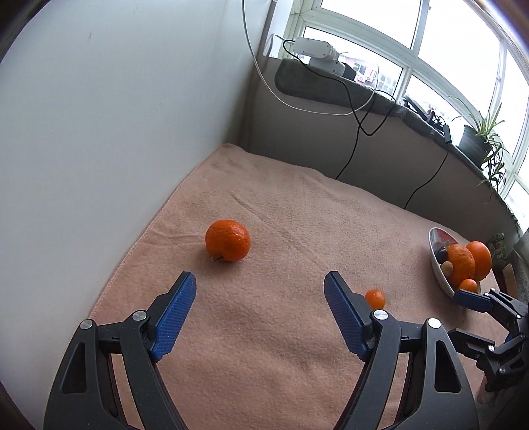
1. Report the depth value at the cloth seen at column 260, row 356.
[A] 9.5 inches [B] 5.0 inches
[B] 5.0 inches
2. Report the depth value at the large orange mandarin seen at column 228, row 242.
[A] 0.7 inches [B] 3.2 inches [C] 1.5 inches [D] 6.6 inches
[D] 6.6 inches
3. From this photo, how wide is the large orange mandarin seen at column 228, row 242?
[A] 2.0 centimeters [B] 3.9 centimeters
[B] 3.9 centimeters
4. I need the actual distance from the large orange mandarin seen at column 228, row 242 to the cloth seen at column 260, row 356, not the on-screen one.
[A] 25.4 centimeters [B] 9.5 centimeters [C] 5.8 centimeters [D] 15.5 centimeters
[B] 9.5 centimeters
